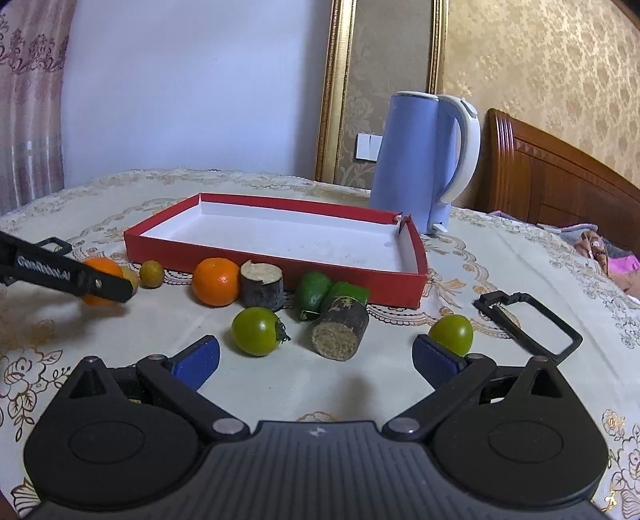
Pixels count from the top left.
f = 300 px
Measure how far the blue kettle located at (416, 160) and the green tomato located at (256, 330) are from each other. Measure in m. 0.36 meters.
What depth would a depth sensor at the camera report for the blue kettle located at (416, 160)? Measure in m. 0.42 meters.
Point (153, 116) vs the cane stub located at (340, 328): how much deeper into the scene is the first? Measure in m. 0.82 meters.
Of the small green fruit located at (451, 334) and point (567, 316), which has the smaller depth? The small green fruit located at (451, 334).
